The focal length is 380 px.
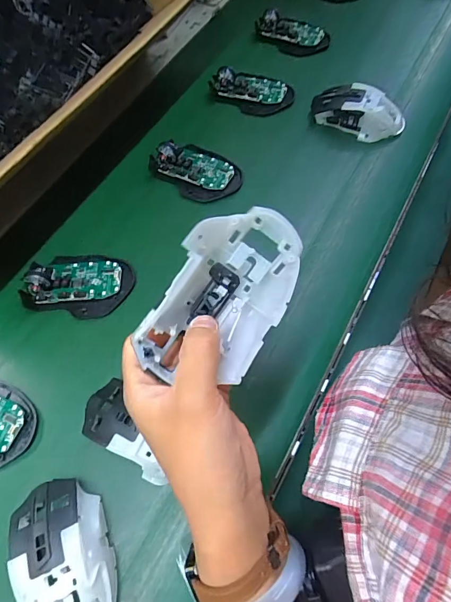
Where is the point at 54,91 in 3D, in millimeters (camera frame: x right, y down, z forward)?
(-186, -229, 418)

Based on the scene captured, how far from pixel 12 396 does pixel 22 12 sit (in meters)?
0.44

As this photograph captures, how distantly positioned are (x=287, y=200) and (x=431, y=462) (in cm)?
33.7

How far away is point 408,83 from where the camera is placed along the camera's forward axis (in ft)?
1.75

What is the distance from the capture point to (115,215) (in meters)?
0.44

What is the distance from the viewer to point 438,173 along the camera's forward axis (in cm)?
45.9

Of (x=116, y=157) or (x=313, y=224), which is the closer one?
(x=313, y=224)

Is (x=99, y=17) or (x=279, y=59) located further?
(x=279, y=59)

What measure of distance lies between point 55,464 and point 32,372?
0.302 feet

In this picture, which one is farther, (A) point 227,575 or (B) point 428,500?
(A) point 227,575

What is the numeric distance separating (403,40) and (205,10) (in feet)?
1.06

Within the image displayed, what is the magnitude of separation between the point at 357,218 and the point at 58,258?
13.44 inches

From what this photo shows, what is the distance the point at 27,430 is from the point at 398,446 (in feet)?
1.01

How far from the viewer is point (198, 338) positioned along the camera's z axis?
201 mm

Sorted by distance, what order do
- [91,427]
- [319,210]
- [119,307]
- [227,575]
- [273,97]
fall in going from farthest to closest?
[273,97]
[319,210]
[119,307]
[91,427]
[227,575]

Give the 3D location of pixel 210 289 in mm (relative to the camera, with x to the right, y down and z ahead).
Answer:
(-9, -7, 237)

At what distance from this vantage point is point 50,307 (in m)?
0.40

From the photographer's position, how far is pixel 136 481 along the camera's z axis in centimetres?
32.2

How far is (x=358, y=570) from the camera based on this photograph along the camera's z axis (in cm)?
19.2

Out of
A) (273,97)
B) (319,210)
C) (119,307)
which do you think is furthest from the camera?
(273,97)

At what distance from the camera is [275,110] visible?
20.45 inches

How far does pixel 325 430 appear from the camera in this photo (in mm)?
255

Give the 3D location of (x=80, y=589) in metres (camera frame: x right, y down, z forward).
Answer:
(-0.102, 0.203, 0.269)
